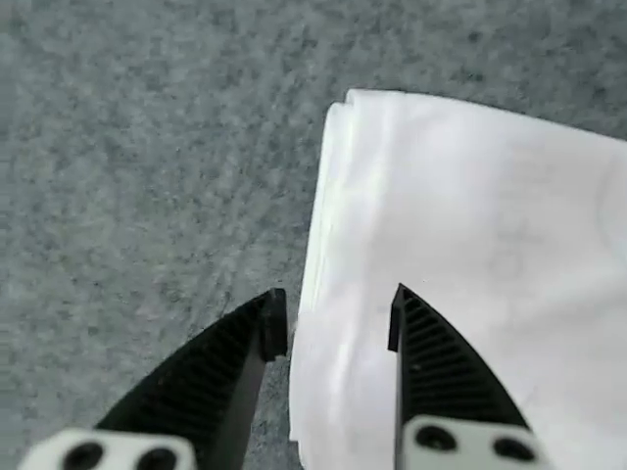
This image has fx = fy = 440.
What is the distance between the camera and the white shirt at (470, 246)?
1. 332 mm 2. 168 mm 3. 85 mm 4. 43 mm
2

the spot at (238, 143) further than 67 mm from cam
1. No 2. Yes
2

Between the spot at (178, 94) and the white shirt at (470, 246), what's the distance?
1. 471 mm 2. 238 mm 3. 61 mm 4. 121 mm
4

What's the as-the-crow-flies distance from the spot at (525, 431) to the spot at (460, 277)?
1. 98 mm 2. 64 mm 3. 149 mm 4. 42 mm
1

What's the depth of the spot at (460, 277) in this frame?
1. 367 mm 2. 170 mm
2

